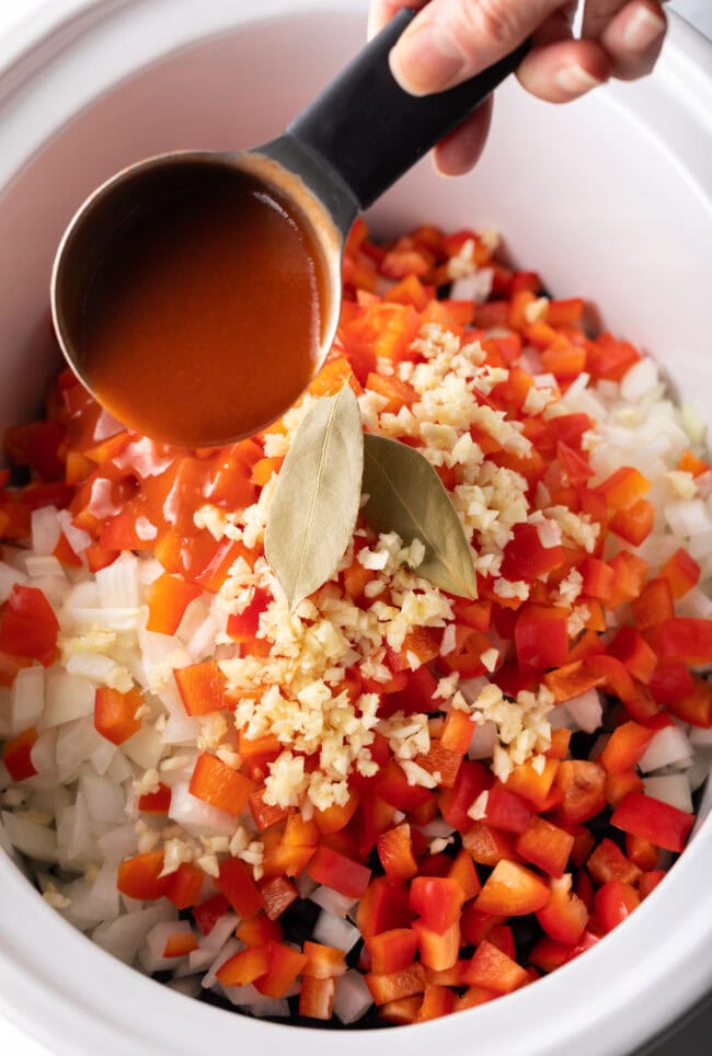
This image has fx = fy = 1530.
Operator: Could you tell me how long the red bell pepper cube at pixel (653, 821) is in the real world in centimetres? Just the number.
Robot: 2.0
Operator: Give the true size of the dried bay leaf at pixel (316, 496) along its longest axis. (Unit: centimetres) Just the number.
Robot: 5.6
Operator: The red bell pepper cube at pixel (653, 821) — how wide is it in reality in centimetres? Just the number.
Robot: 1.1
